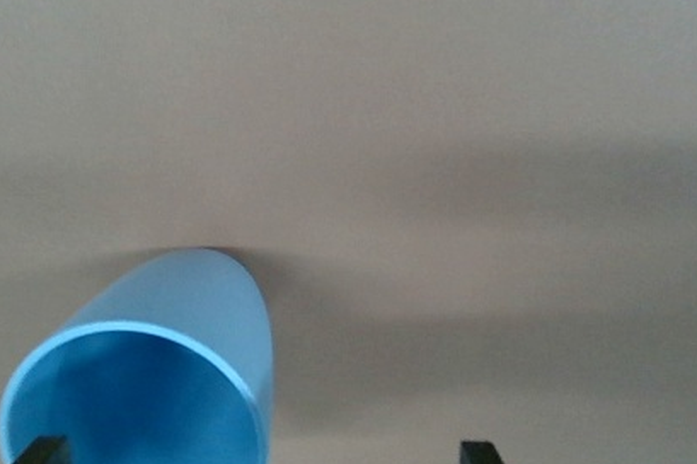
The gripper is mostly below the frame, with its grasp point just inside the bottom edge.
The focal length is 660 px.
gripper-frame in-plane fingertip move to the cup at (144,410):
5.4cm left, 2.5cm down
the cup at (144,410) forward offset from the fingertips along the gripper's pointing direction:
8.7cm
